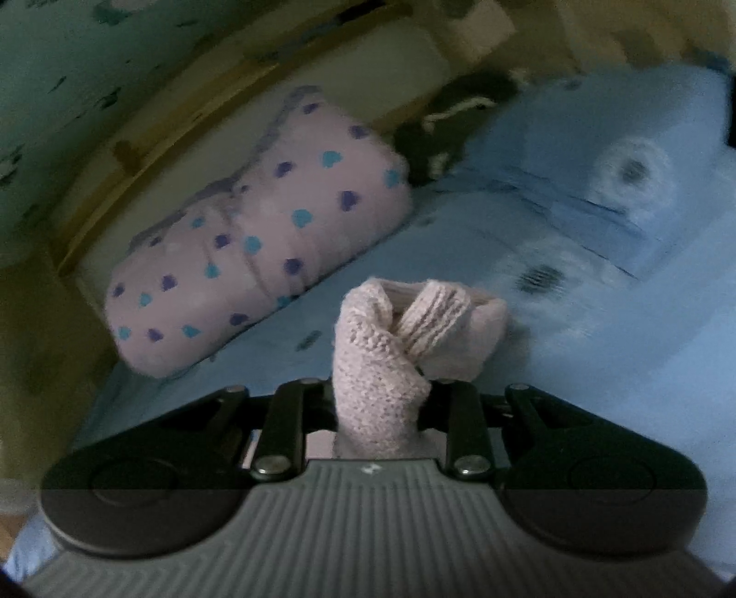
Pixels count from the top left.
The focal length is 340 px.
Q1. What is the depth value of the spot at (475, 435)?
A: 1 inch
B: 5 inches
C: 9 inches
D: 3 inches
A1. D: 3 inches

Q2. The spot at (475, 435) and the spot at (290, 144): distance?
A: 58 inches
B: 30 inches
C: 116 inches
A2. B: 30 inches

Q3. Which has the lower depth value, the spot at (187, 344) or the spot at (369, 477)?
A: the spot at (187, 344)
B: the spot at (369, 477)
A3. B: the spot at (369, 477)

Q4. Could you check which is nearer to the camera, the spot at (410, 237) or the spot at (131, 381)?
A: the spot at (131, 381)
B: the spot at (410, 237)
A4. B: the spot at (410, 237)

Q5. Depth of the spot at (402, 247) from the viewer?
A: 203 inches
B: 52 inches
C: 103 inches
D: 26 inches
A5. D: 26 inches

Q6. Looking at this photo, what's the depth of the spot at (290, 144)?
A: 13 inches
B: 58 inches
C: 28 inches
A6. C: 28 inches

